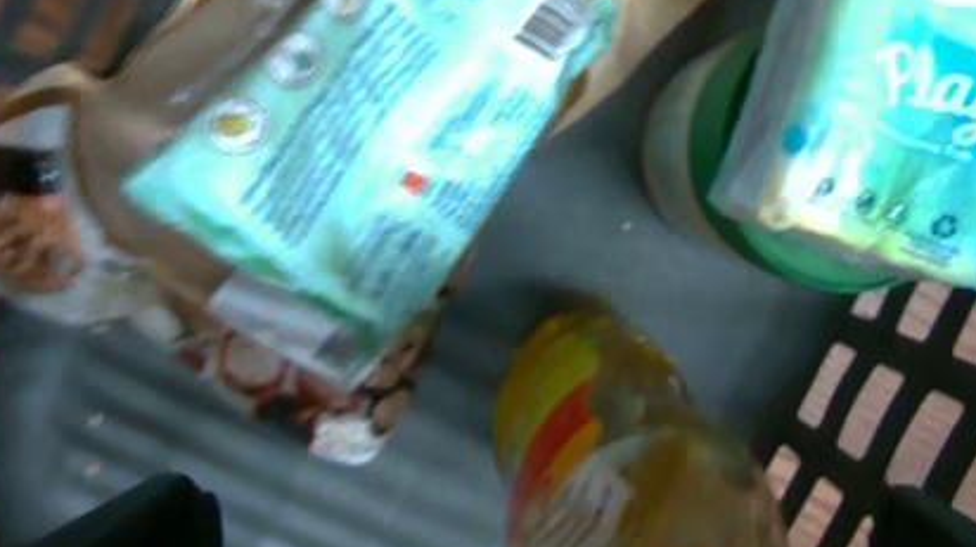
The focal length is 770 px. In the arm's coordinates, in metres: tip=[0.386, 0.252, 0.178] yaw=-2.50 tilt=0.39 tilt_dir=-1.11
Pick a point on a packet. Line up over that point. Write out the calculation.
Packet: pixel (332, 176)
Where the gripper would land: (499, 314)
Error right in the image ~ -0.040 m
Error up in the image ~ 0.043 m
Image right, in the arm's axes = (cos(yaw), sin(yaw)) = (cos(-2.50), sin(-2.50)) = (-0.801, -0.598)
Image up, in the arm's axes = (-sin(yaw), cos(yaw)) = (0.598, -0.801)
Move = error right * image right + error up * image up = -0.040 * (-0.801, -0.598) + 0.043 * (0.598, -0.801) = (0.058, -0.011) m
Target = tip + move = (0.386, 0.252) + (0.058, -0.011) = (0.444, 0.241) m
Distance to move = sqrt(0.058**2 + (-0.011)**2) = 0.059 m
Lined up before moving (within 0.02 m)? 0.059 >= 0.02, so no
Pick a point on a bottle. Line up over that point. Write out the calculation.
Bottle: pixel (647, 543)
Where the gripper would land: (499, 314)
Error right in the image ~ 0.019 m
Error up in the image ~ -0.013 m
Image right, in the arm's axes = (cos(yaw), sin(yaw)) = (cos(-2.50), sin(-2.50)) = (-0.801, -0.598)
Image up, in the arm's axes = (-sin(yaw), cos(yaw)) = (0.598, -0.801)
Move = error right * image right + error up * image up = 0.019 * (-0.801, -0.598) + (-0.013) * (0.598, -0.801) = (-0.023, -0.001) m
Target = tip + move = (0.386, 0.252) + (-0.023, -0.001) = (0.363, 0.251) m
Distance to move = sqrt((-0.023)**2 + (-0.001)**2) = 0.023 m
Lined up before moving (within 0.02 m)? 0.023 >= 0.02, so no
